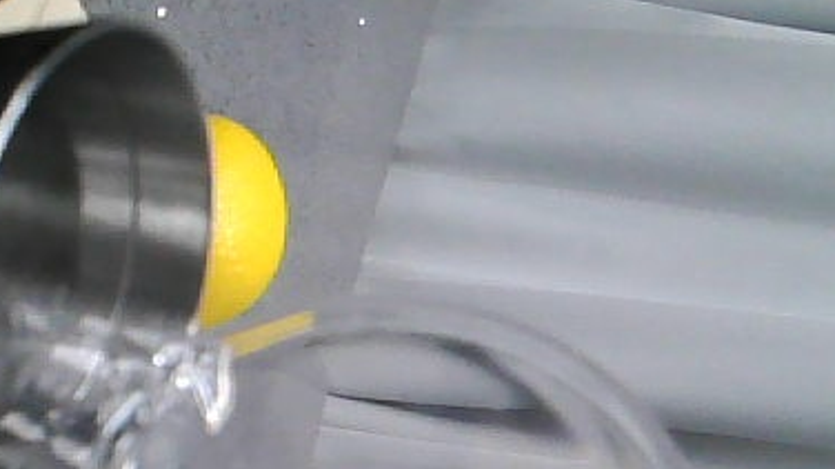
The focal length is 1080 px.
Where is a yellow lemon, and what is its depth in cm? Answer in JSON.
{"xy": [245, 247], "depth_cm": 33.9}
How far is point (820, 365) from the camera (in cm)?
67.0
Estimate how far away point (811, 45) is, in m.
0.771
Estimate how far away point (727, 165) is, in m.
0.771
